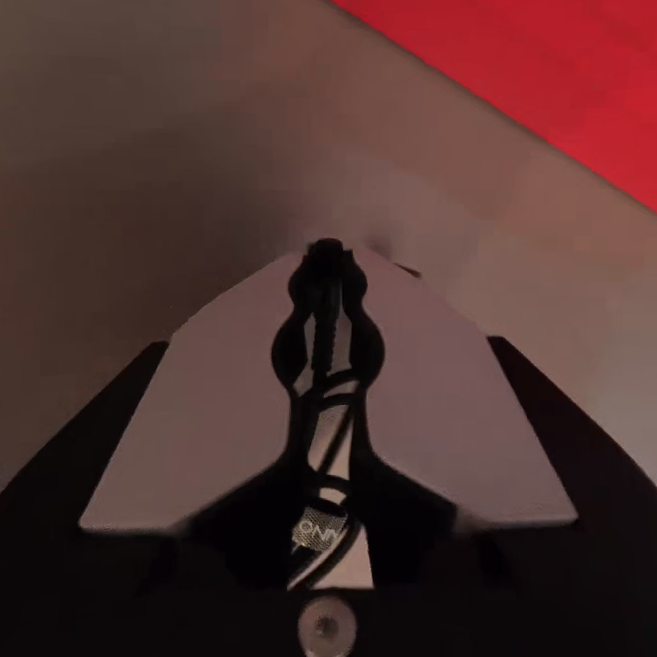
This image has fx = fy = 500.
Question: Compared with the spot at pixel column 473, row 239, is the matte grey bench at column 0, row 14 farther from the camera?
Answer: No

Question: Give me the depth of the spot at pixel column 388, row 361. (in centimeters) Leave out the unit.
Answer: 9

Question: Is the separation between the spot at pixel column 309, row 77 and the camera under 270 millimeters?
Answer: Yes

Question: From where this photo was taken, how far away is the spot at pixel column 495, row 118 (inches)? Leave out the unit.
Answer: 8

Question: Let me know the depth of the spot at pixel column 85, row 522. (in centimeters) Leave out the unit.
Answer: 7

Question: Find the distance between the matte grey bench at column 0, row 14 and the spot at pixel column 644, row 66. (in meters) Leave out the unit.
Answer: 0.20

